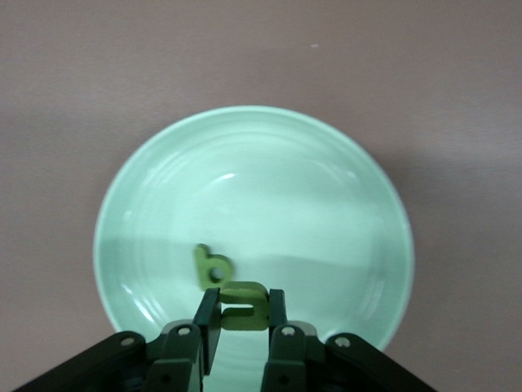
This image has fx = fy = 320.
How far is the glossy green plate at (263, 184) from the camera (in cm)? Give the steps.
Actual span ≈ 19.0 cm
Opposite edges: (99, 219), (409, 230)
Span in the image = √((409 - 99)² + (230 - 219)²) = 310 px
Distance = focal length × actual span / span in the image = 320 × 19.0 / 310 = 19.6 cm
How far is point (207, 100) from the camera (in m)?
0.207
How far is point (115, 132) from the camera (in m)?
0.213
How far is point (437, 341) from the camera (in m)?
0.228
